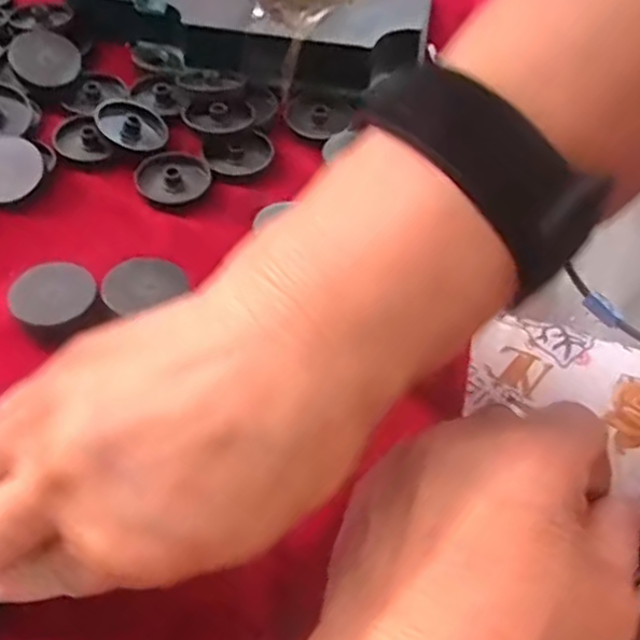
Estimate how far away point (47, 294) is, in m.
0.263
